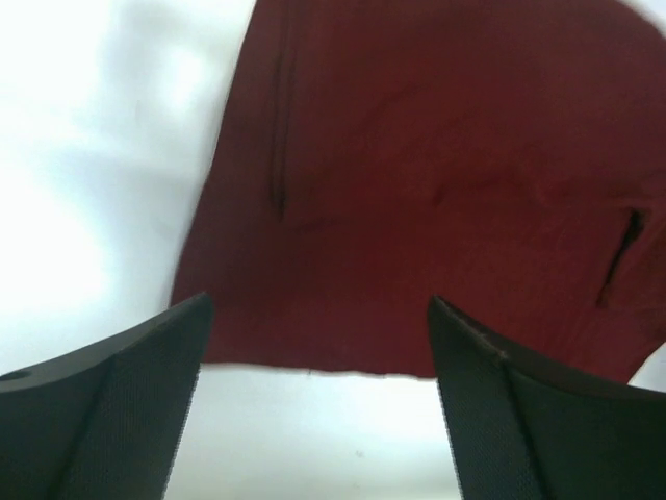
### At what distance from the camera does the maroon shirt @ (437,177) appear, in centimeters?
Approximately 26.6 cm

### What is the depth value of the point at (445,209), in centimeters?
Approximately 28.2 cm

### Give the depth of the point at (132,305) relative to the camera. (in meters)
Approximately 0.221 m

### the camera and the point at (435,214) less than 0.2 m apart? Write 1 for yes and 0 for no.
0

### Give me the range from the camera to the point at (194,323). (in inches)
Approximately 5.2 in

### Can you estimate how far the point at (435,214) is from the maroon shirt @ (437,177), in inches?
Approximately 1.0 in

